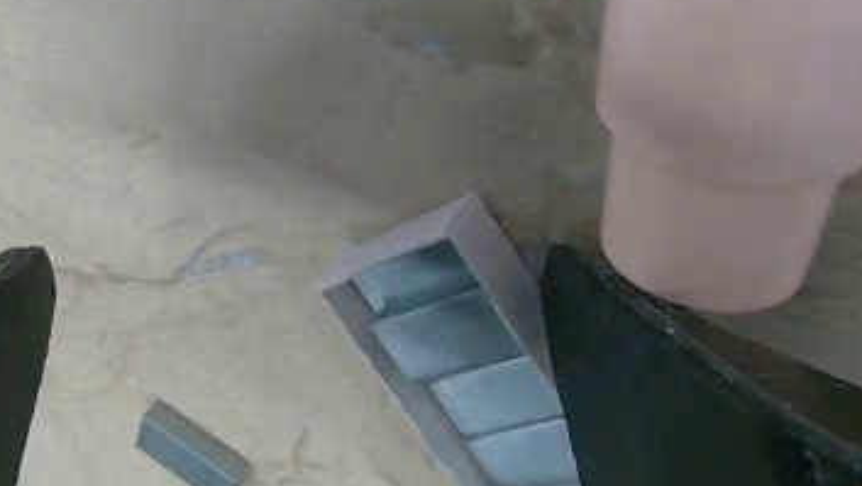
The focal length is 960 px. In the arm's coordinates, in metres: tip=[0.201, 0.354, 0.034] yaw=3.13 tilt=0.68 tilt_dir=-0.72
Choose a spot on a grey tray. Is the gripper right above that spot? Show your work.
Grey tray: pixel (433, 296)
Going straight down, the gripper lands at: (363, 208)
Error right in the picture ≈ 0.018 m
Error up in the picture ≈ -0.006 m
Picture right, in the arm's axes = (cos(yaw), sin(yaw)) = (cos(3.13), sin(3.13)) = (-1.000, 0.012)
Picture up, in the arm's axes = (-sin(yaw), cos(yaw)) = (-0.012, -1.000)
Move = error right · picture right + error up · picture up = 0.018 · (-1.000, 0.012) + (-0.006) · (-0.012, -1.000) = (-0.018, 0.006) m
Target = tip + move = (0.201, 0.354) + (-0.018, 0.006) = (0.183, 0.360) m
Distance to move = √((-0.018)² + 0.006²) = 0.019 m
Lined up (within 0.02 m)? 0.019 < 0.02, so yes
